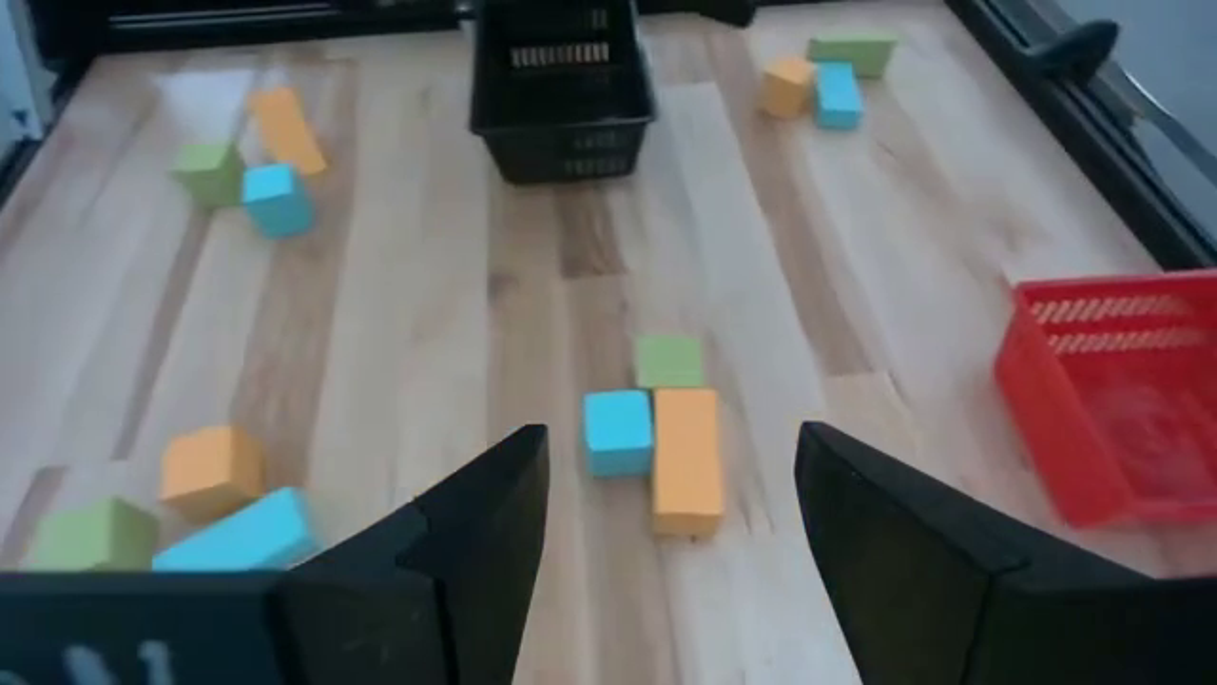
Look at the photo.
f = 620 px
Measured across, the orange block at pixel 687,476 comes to 2.8 centimetres.
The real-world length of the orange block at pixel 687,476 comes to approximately 6.5 centimetres.
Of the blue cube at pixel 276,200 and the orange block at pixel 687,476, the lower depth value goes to the orange block.
